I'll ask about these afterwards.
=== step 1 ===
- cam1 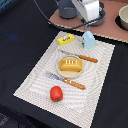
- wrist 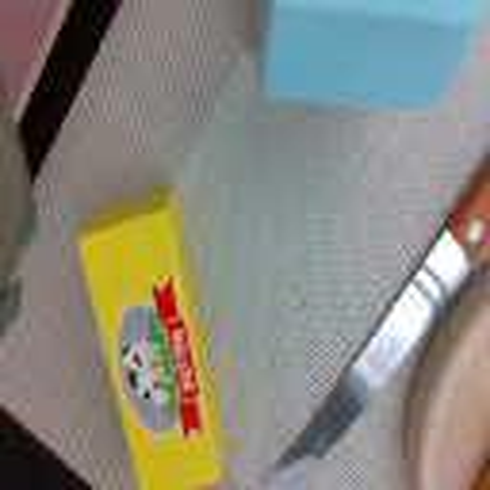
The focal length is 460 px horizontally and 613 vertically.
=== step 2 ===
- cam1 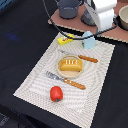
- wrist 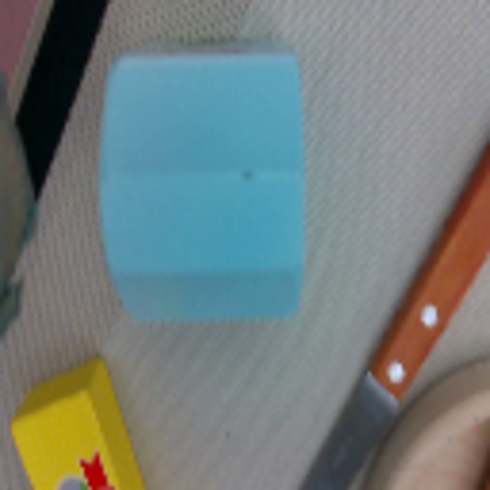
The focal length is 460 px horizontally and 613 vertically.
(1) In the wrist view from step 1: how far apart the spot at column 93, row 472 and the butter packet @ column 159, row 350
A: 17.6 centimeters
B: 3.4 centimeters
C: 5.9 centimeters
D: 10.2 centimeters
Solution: C
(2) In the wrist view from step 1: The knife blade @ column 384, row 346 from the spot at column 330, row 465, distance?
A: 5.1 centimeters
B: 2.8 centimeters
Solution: A
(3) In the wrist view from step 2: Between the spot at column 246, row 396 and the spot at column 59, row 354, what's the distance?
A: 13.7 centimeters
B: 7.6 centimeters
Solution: B
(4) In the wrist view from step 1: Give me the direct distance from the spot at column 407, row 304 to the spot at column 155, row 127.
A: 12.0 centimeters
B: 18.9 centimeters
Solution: A
